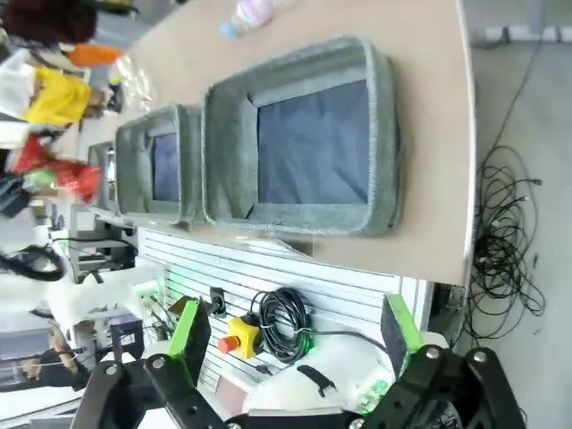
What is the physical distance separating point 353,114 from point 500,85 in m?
0.869

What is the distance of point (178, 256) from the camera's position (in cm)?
98.5

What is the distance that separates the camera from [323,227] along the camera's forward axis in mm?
372

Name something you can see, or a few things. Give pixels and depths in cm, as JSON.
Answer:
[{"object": "basket", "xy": [385, 134], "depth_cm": 32.4}]

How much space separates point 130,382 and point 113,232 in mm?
2810

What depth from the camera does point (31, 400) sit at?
2289 millimetres

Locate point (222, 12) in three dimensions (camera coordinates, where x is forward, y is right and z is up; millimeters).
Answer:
(590, -136, 444)

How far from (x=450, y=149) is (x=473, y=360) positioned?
305 millimetres

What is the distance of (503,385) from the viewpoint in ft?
0.246

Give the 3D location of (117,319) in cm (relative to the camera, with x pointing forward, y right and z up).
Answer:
(222.1, -131.5, -76.9)

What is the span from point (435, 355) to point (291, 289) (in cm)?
58.1

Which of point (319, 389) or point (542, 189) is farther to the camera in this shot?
point (542, 189)

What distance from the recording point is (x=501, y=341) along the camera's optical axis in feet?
3.022

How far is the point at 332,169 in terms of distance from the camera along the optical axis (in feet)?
1.428

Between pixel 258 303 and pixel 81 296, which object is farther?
pixel 81 296

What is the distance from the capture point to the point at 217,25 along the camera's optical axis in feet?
1.968

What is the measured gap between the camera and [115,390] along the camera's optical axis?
7.8 cm

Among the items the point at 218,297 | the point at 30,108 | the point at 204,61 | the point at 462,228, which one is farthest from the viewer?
the point at 30,108
